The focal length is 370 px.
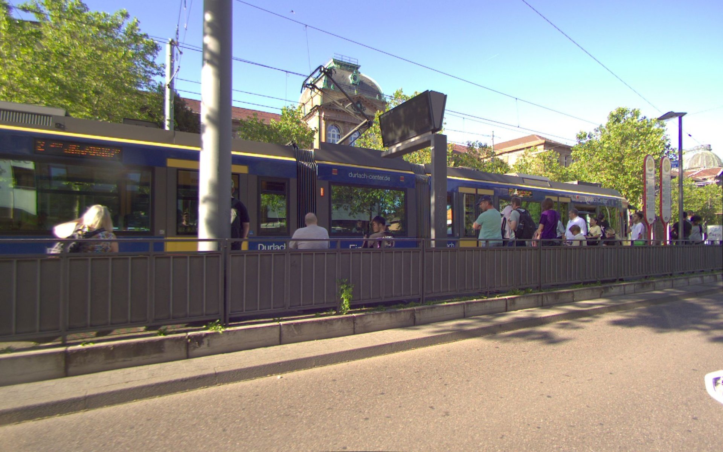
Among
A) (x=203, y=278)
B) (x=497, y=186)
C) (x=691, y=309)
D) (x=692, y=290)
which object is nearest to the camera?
(x=203, y=278)

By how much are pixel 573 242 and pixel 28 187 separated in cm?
1171

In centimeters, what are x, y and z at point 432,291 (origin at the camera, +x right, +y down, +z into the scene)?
(105, 93, 572)

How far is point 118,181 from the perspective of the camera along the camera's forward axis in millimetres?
8786

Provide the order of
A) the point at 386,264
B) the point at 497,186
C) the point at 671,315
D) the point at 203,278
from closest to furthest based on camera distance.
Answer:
the point at 203,278
the point at 386,264
the point at 671,315
the point at 497,186

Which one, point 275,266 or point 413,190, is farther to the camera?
point 413,190

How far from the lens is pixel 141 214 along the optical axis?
6.96m

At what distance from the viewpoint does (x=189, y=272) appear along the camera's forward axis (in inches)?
158

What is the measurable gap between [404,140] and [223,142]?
12.5ft

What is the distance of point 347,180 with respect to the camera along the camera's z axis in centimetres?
917

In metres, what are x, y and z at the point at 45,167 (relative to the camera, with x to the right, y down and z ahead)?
(-6.80, -1.26, 7.91)

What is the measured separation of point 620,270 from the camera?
28.4 feet

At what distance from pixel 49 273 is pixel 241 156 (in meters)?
4.85

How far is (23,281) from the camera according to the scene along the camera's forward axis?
3.30m

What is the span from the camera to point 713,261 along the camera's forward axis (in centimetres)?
1169

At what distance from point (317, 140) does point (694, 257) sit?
11.4m

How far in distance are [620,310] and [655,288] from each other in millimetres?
2737

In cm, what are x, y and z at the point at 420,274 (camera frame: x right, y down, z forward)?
(86, 67, 565)

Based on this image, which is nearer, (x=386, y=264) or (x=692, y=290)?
(x=386, y=264)

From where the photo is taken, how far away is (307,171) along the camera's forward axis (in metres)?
8.64

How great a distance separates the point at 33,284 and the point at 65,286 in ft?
0.76

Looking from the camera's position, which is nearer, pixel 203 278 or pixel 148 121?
pixel 203 278

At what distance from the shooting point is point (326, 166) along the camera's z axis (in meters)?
8.88
